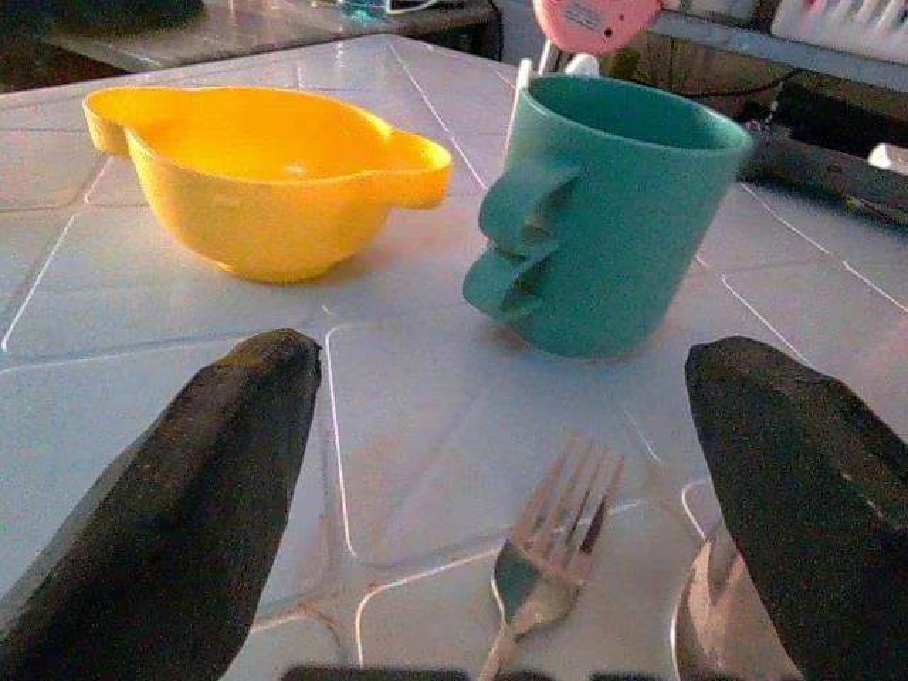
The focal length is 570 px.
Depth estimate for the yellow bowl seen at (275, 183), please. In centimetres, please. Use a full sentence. Looking through the camera, the yellow bowl seen at (275, 183) is about 18.9 cm away.
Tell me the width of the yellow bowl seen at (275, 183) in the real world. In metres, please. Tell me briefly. The yellow bowl seen at (275, 183) measures 0.111 m across.
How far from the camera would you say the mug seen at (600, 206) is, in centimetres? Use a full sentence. Relative to the camera, the mug seen at (600, 206) sits at a depth of 17.5 cm.
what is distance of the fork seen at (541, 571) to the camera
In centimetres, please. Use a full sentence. The fork seen at (541, 571) appears at a camera distance of 15.1 cm.
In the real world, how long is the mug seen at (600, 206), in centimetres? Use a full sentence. The length of the mug seen at (600, 206) is about 11.0 cm.
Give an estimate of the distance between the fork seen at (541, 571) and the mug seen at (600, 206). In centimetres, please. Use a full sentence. As the crow flies, the fork seen at (541, 571) to the mug seen at (600, 206) is 10.6 cm.
